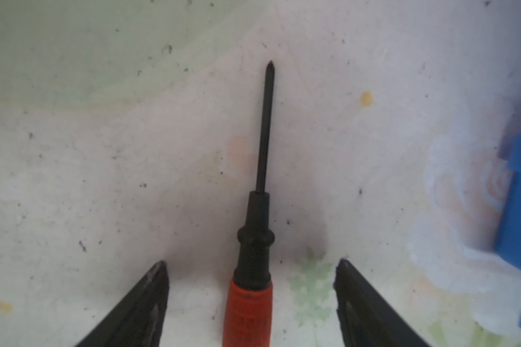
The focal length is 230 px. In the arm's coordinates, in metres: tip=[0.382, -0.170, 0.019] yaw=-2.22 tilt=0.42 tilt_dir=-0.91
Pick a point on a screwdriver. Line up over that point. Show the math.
Screwdriver: pixel (254, 248)
Spot straight below the gripper: (253, 278)
Offset right in the image ~ 0.000 m
Offset up in the image ~ 0.014 m
Image right, in the arm's axes = (cos(yaw), sin(yaw)) = (cos(-2.22), sin(-2.22)) = (-0.605, -0.797)
Image up, in the arm's axes = (-sin(yaw), cos(yaw)) = (0.797, -0.605)
Move = offset right * image right + offset up * image up = 0.000 * (-0.605, -0.797) + 0.014 * (0.797, -0.605) = (0.011, -0.008) m
Target = tip + move = (0.382, -0.170) + (0.011, -0.008) = (0.393, -0.178) m
Length of the move = sqrt(0.011**2 + (-0.008)**2) = 0.014 m
Lined up before the move (within 0.02 m)? 0.014 < 0.02, so yes
